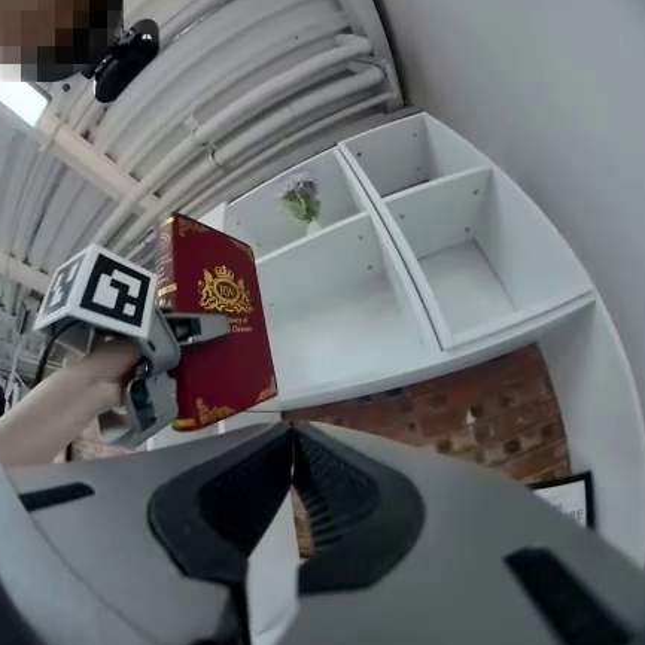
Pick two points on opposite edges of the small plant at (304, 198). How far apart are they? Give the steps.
Physical size ~ 10.7 cm
Edges: (280, 198), (318, 198)
Size in the image = 318 - 280 = 38 px
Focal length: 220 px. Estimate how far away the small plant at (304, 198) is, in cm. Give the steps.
Depth = focal length * physical size / size in the image = 220 * 10.7 / 38 = 61.9 cm
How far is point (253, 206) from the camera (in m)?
0.708
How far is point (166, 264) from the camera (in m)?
0.255
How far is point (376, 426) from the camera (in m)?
0.546
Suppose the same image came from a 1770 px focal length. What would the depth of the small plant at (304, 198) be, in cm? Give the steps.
Depth = focal length * physical size / size in the image = 1770 * 10.7 / 38 = 498.4 cm
